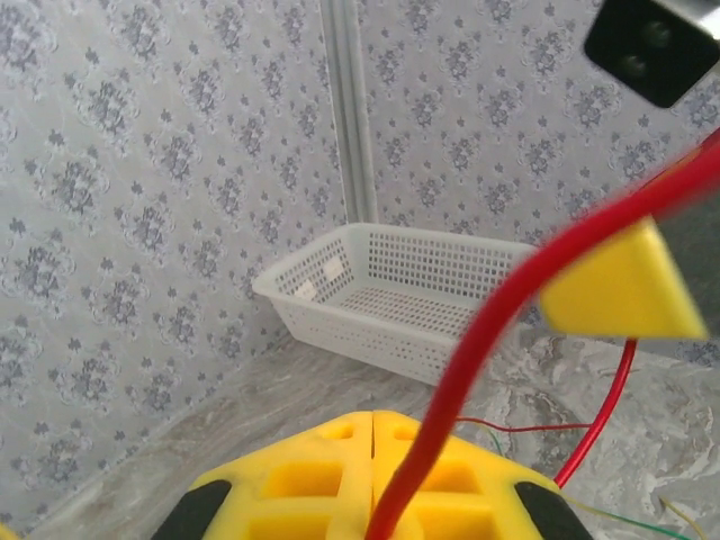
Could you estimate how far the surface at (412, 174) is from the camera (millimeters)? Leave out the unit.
727
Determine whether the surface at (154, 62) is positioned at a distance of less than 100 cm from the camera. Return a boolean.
true
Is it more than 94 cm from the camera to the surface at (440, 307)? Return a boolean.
false
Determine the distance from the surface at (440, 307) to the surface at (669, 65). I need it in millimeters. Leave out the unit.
564
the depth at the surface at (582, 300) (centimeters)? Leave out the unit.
12.8
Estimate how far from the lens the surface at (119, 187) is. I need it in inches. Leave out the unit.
18.1
